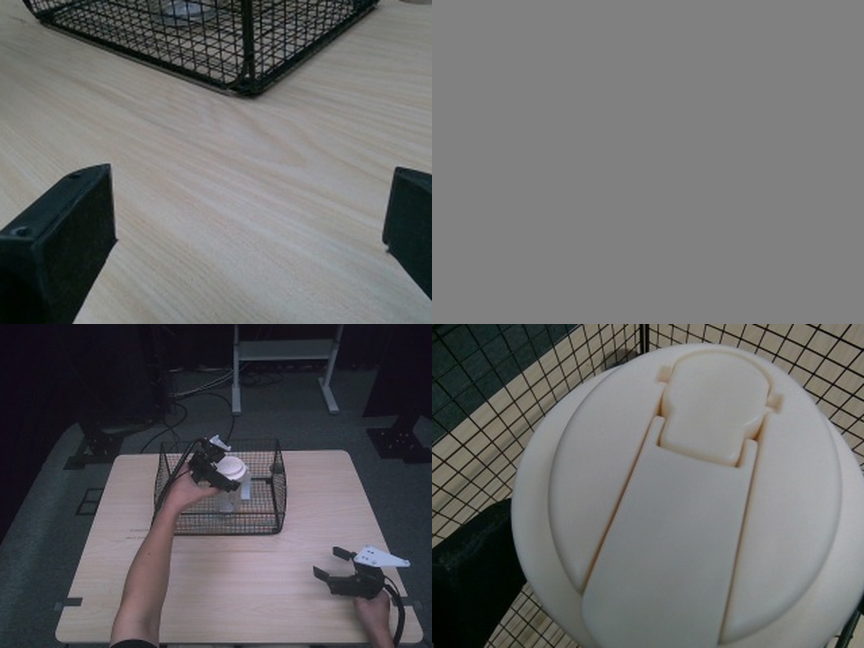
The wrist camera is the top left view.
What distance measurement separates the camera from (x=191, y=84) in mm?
263

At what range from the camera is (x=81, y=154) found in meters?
0.213

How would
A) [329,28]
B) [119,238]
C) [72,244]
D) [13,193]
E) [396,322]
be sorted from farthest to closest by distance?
[329,28], [13,193], [119,238], [396,322], [72,244]

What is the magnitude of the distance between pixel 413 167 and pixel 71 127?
0.688 feet

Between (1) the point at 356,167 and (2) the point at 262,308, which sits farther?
(1) the point at 356,167

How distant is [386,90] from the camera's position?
0.752 feet

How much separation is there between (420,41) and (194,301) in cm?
26.7

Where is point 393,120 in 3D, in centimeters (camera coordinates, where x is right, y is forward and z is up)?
(10.5, 20.5, 2.4)

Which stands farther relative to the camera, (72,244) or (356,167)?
(356,167)

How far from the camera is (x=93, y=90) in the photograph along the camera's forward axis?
10.71 inches

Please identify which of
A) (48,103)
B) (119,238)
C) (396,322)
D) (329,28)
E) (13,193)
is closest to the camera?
(396,322)

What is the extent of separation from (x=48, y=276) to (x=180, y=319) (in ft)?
0.268

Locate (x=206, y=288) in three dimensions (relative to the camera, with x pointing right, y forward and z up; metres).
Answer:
(-0.004, 0.140, -0.050)

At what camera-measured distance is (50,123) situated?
243mm

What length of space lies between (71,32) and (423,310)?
37.6 centimetres

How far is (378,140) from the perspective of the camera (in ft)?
0.636

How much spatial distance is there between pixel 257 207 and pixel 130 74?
175 mm

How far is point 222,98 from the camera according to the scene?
243 millimetres

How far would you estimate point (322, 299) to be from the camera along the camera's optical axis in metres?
0.131

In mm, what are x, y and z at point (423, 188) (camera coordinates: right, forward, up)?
(48, 81, -6)

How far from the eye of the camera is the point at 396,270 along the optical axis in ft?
0.449

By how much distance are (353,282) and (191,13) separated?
29.3 cm
